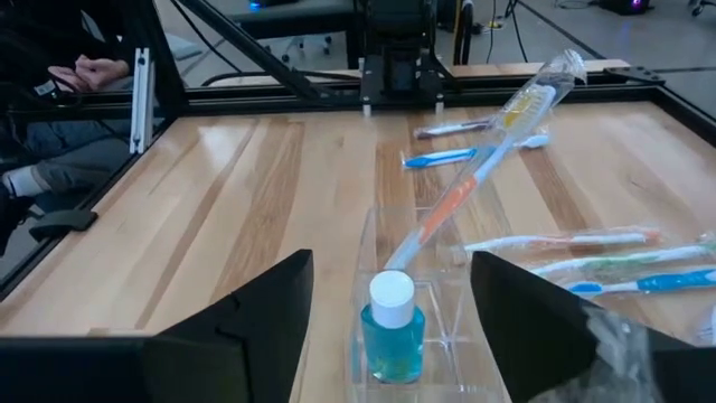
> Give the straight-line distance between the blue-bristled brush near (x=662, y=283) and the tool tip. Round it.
28 centimeters
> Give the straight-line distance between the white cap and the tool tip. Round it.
8 centimeters
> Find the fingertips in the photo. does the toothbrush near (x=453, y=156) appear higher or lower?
higher
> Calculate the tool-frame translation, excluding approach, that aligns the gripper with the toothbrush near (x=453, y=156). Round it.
right by 10 centimeters, down by 4 centimeters
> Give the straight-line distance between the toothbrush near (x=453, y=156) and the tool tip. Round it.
35 centimeters
